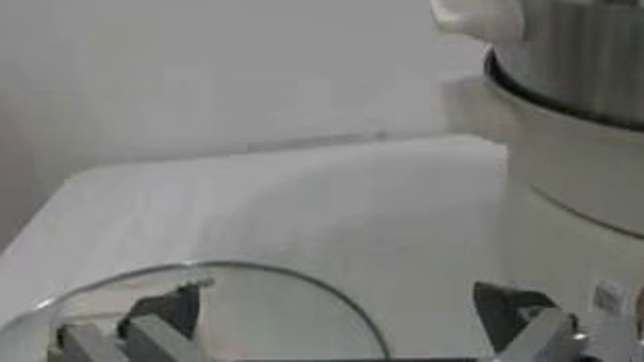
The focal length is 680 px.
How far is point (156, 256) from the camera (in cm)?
55.1
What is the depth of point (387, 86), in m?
0.720
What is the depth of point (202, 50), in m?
0.717
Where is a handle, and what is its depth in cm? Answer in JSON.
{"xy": [474, 11], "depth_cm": 36.7}
